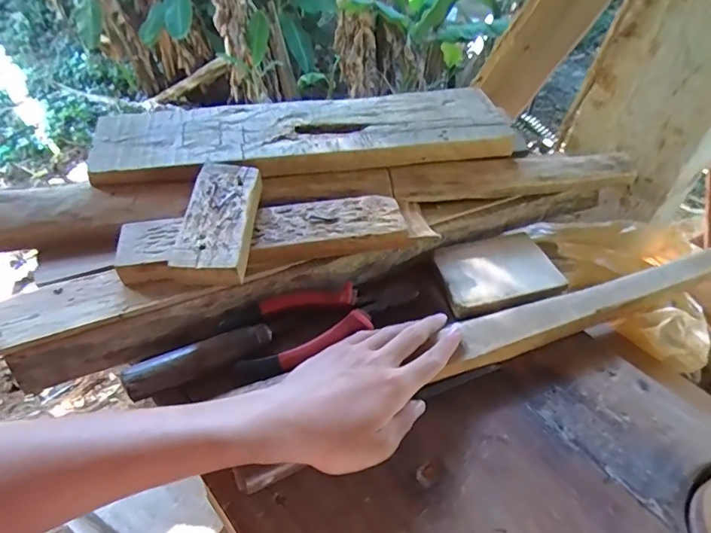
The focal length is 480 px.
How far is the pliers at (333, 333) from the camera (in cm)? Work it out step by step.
Opposite edges: (237, 374), (412, 286)
Actual size across the view ≈ 18.5 cm
Size in the image = √((412 - 237)² + (374 - 286)²) = 196 px
Distance = focal length · actual size / size in the image = 480 · 18.5 / 196 = 45.3 cm
